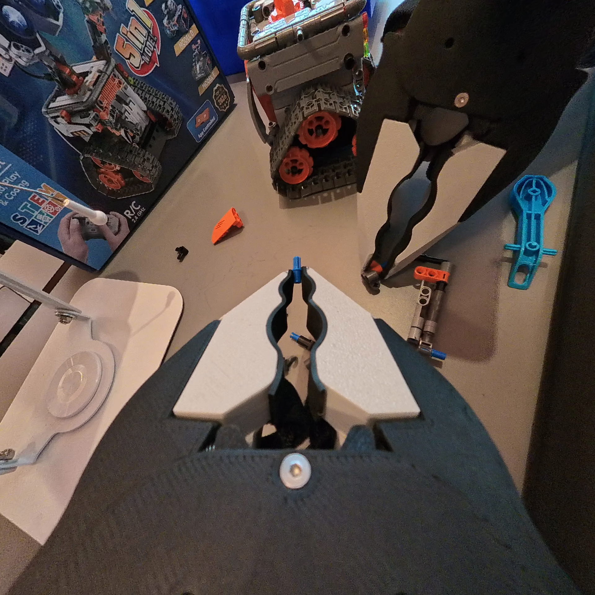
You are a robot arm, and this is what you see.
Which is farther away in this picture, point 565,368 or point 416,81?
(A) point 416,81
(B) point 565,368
(B)
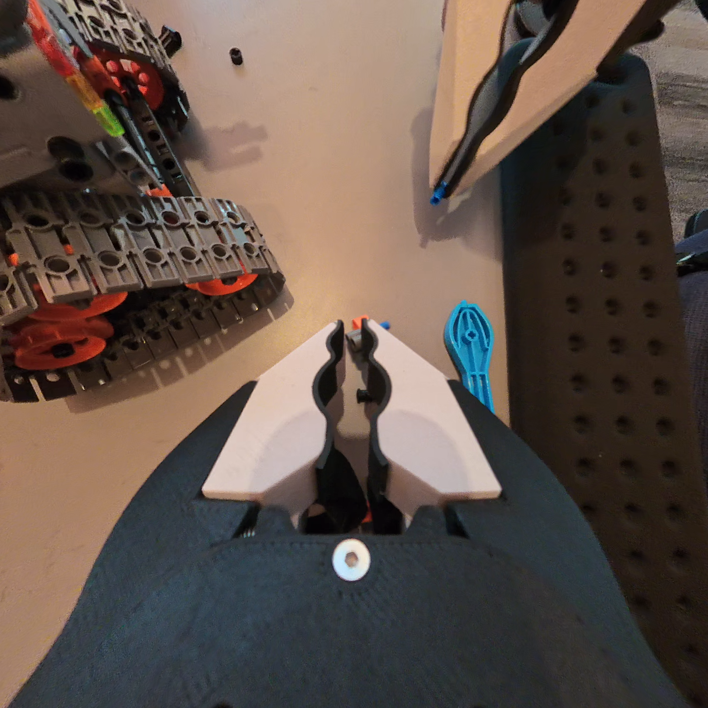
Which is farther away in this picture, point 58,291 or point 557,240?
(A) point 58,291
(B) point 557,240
(B)
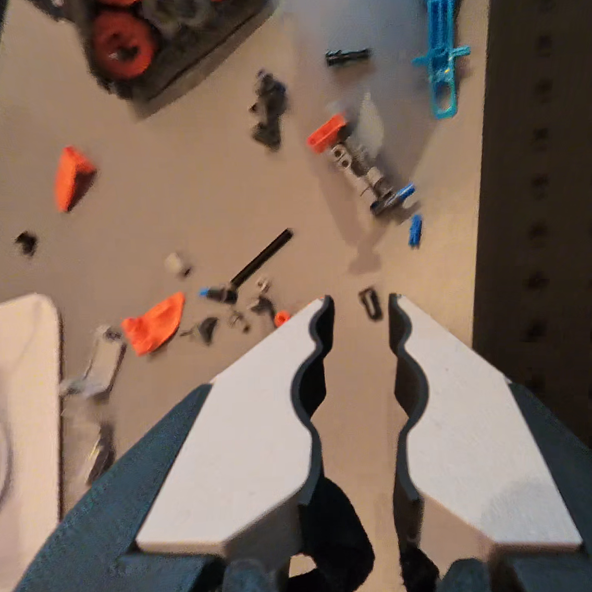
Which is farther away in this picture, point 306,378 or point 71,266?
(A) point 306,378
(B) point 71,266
(B)
